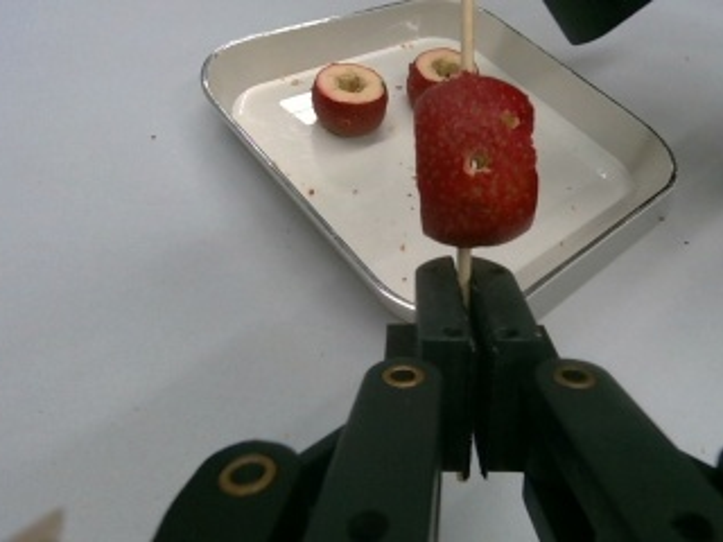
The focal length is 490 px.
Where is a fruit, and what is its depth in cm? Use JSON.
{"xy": [351, 93], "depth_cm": 18.2}
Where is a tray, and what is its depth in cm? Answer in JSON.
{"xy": [606, 163], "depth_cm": 21.6}
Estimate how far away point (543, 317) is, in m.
0.165
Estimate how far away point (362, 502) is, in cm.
4.8
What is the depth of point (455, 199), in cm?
8.0
